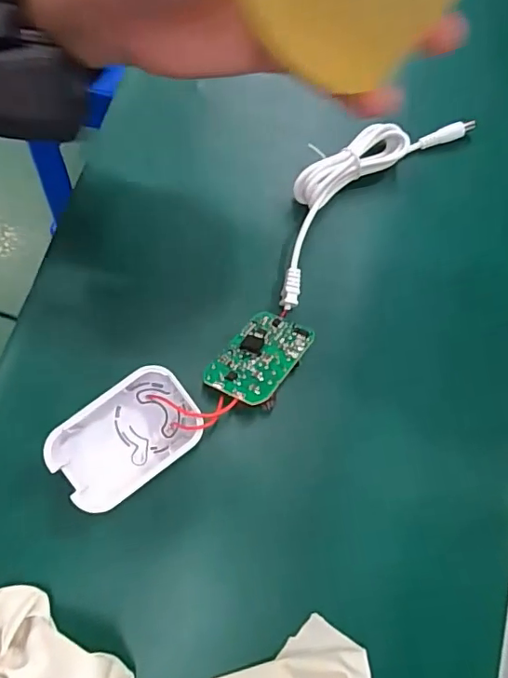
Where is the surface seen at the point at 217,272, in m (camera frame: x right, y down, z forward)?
(-0.022, -0.040, 0.318)

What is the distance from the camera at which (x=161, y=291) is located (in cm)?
31.1

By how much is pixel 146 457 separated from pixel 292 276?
0.418 feet

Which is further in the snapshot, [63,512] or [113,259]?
[113,259]

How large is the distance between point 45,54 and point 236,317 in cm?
16.5

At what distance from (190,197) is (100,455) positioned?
0.162 metres

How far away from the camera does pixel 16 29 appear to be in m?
0.200

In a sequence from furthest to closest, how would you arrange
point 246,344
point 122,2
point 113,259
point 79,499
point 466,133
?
point 466,133, point 113,259, point 246,344, point 79,499, point 122,2

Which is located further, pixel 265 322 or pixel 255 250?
pixel 255 250

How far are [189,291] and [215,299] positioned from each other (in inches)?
0.63

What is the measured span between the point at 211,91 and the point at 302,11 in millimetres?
171

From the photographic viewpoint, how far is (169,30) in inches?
8.20

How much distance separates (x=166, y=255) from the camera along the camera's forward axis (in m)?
0.315

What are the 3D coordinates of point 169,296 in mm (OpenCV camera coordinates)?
(-50, -25, 311)

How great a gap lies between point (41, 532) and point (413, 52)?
0.916 feet

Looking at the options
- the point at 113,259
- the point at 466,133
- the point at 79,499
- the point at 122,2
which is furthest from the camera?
the point at 466,133

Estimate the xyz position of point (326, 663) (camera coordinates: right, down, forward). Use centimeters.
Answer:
(3.4, 15.4, 25.1)

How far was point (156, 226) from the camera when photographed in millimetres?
318

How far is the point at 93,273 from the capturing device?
0.306m

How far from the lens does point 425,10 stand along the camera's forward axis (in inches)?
6.89

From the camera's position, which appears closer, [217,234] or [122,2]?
[122,2]

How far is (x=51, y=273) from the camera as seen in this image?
0.992 ft

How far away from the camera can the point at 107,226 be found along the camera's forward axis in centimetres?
31.5
